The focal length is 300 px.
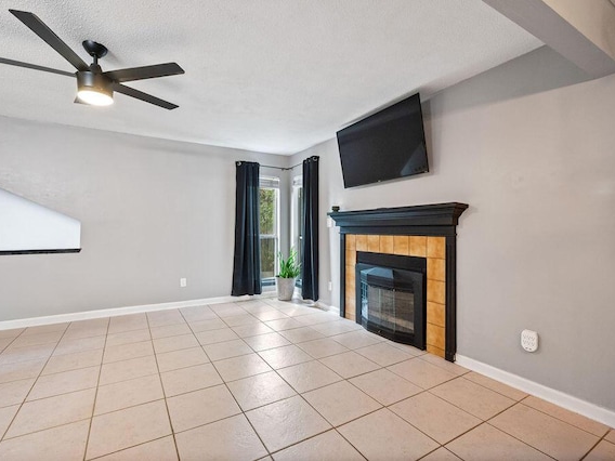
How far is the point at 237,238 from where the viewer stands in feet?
15.6

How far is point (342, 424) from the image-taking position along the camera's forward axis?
1.78 m

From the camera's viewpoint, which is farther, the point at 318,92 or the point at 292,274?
the point at 292,274

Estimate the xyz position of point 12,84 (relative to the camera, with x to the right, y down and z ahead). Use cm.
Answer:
(-265, -131, 259)

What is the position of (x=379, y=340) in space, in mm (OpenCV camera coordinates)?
(757, 1164, 3175)

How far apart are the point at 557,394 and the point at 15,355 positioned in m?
4.43

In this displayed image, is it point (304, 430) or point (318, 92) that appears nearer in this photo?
point (304, 430)

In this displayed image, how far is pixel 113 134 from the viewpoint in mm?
3934

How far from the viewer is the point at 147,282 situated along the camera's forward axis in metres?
4.16

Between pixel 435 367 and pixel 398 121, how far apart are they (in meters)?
2.28

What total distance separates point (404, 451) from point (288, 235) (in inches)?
160

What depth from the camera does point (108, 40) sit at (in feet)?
6.48

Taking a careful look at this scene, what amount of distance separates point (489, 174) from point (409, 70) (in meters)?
1.06

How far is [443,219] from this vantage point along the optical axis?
2678 mm

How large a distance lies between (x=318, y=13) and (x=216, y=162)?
3.28 meters

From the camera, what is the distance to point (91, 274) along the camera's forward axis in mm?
3806

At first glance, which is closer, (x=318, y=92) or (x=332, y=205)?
(x=318, y=92)

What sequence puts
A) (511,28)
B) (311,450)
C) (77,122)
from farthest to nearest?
(77,122) → (511,28) → (311,450)

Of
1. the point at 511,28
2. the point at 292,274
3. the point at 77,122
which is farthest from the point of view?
the point at 292,274

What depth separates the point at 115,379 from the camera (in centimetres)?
228

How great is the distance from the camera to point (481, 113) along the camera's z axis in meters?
2.49

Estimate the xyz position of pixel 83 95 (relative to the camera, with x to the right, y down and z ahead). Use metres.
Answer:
(-1.60, -0.96, 2.08)

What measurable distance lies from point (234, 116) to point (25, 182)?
8.70 ft
